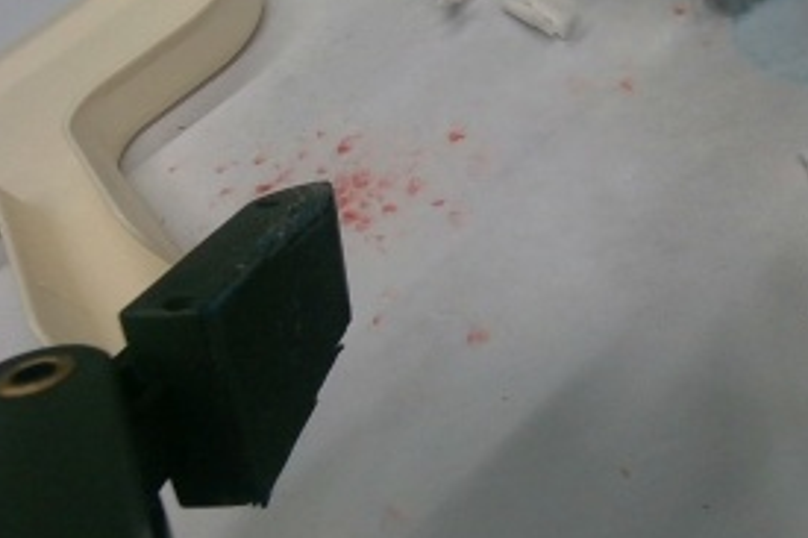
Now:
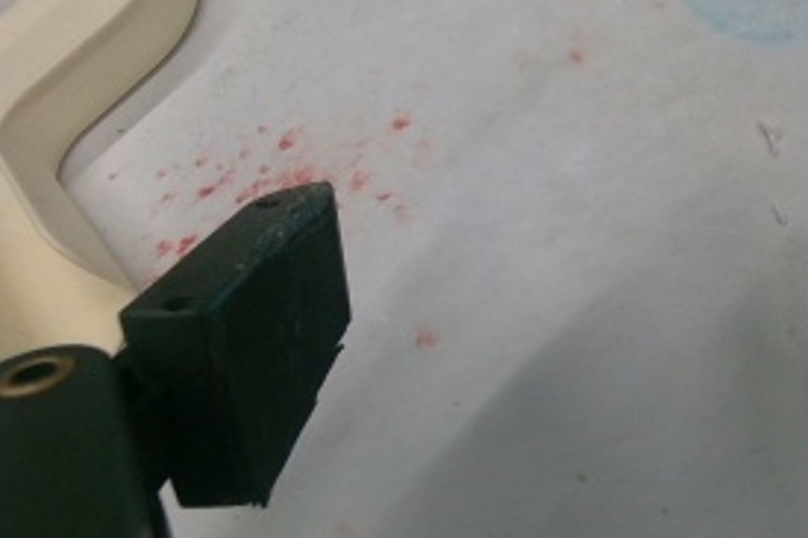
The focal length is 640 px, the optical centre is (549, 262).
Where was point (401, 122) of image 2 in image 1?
[456, 134]
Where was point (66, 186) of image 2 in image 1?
[126, 176]
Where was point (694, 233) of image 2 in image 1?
[737, 252]
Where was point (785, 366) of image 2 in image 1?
out of view
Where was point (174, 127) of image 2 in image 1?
[235, 127]
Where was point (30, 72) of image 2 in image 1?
[95, 68]
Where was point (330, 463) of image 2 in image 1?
[379, 448]
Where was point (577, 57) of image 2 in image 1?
[627, 85]
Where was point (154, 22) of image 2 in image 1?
[223, 28]
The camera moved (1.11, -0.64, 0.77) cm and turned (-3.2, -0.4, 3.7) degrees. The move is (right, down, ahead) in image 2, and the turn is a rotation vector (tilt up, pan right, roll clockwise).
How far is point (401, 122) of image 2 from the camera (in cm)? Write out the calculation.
In image 1: (456, 134)
Lens distortion: small
Without the rotation = (456, 134) rotated by (3.2, 0.4, -3.7) degrees = (450, 103)
Parallax in x = 450 - 401 = 49 px
Pixels from centre = 450 - 549 = -99 px
Depth = (focal length · move right - pixels from centre · move ahead) / parallax = (640 · 1.11 - (-99) · 0.77) / 49 = (710.4 - (-76.23)) / 49 = 786.63 / 49 = 16.1 cm
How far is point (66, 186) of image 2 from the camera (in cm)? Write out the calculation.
In image 1: (126, 176)
Lens distortion: small
Without the rotation = (126, 176) rotated by (3.2, 0.4, -3.7) degrees = (123, 167)
Parallax in x = 123 - 66 = 57 px
Pixels from centre = 123 - 549 = -426 px
Depth = (focal length · move right - pixels from centre · move ahead) / parallax = (640 · 1.11 - (-426) · 0.77) / 57 = (710.4 - (-328.02)) / 57 = 1038.42 / 57 = 18.2 cm
